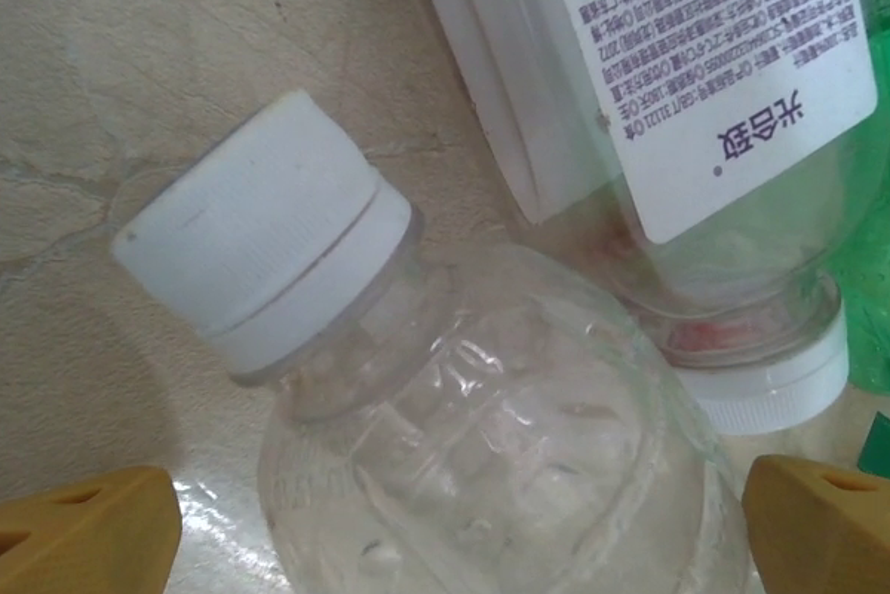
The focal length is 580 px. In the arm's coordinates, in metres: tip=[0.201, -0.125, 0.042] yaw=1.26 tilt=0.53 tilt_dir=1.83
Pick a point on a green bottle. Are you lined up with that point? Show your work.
Green bottle: at (881, 266)
Going straight down, the gripper lands at: (390, 418)
Error right in the image ≈ 0.079 m
Error up in the image ≈ 0.033 m
Image right, in the arm's axes = (cos(yaw), sin(yaw)) = (cos(1.26), sin(1.26)) = (0.306, 0.952)
Image up, in the arm's axes = (-sin(yaw), cos(yaw)) = (-0.952, 0.306)
Move = error right * image right + error up * image up = 0.079 * (0.306, 0.952) + 0.033 * (-0.952, 0.306) = (-0.007, 0.085) m
New position = tip + move = (0.201, -0.125) + (-0.007, 0.085) = (0.194, -0.040) m
Length of the move = sqrt((-0.007)^2 + 0.085^2) = 0.085 m
Lined up (within 0.02 m)? 0.085 >= 0.02, so no
